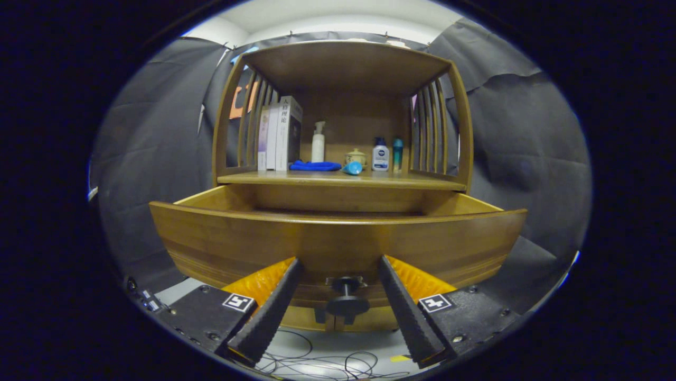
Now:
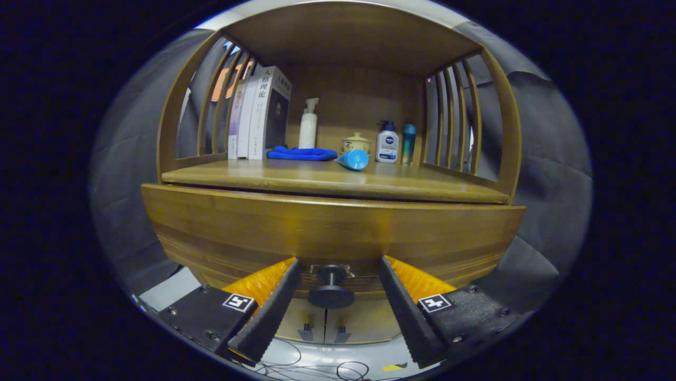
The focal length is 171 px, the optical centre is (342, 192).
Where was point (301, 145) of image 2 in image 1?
[313, 159]
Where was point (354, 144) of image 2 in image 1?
[354, 158]
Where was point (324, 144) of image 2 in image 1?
[330, 158]
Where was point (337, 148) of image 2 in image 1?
[341, 161]
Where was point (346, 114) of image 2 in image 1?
[347, 128]
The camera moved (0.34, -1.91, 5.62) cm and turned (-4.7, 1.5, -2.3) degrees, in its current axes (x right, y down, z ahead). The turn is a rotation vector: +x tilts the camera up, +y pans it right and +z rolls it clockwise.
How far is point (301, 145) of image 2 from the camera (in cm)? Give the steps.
Same point in image 1: (313, 159)
Lens distortion: too large to triangulate
Depth ≈ 50.1 cm
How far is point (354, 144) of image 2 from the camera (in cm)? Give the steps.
Same point in image 1: (354, 158)
Lens distortion: too large to triangulate
Depth ≈ 47.8 cm
